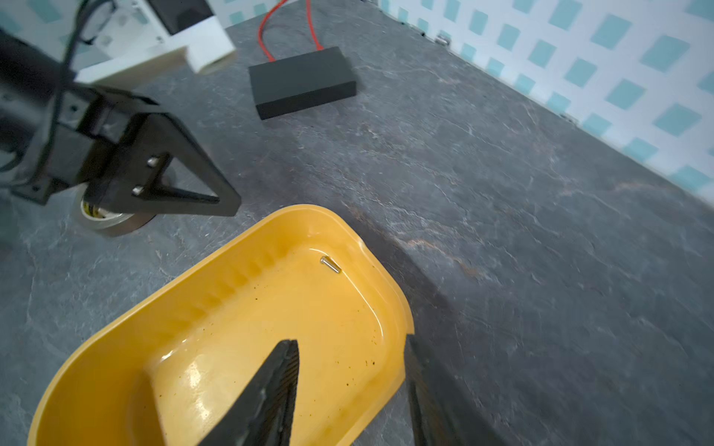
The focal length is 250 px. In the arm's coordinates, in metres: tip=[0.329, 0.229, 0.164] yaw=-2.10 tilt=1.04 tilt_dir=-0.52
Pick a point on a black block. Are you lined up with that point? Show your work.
Black block: pixel (298, 82)
Going straight down, the gripper lands at: (355, 375)
Error right in the image ≈ -0.090 m
Error up in the image ≈ 0.369 m
Image right, in the arm's axes = (cos(yaw), sin(yaw)) = (cos(-2.10), sin(-2.10)) = (-0.505, -0.863)
Image up, in the arm's axes = (-sin(yaw), cos(yaw)) = (0.863, -0.505)
Move = error right × image right + error up × image up = -0.090 × (-0.505, -0.863) + 0.369 × (0.863, -0.505) = (0.364, -0.109) m
Target = tip + move = (0.329, 0.229) + (0.364, -0.109) = (0.693, 0.120) m
Distance to move = √(0.364² + (-0.109)²) = 0.380 m
Lined up (within 0.02 m)? 0.380 ≥ 0.02, so no
